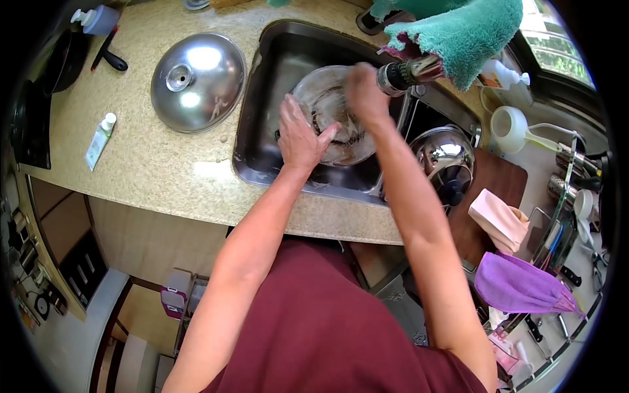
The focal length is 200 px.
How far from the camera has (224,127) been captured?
0.370 metres

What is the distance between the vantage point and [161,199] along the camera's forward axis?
41.5cm

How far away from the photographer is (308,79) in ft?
1.167

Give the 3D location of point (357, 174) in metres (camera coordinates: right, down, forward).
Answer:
(0.154, -0.089, 0.604)

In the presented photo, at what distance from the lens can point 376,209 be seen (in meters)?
0.513

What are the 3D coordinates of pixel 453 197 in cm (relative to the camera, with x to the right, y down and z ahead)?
(36.1, -1.5, 40.4)

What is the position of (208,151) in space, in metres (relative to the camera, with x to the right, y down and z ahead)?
(-0.210, -0.110, 0.386)

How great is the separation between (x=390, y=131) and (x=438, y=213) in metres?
0.155

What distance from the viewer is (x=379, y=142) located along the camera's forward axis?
31.5cm

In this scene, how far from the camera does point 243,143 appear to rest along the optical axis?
0.429 meters

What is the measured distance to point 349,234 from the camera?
0.536 metres

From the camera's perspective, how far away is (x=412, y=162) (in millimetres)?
286

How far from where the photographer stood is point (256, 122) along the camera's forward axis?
52.6 centimetres

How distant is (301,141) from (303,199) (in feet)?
0.487
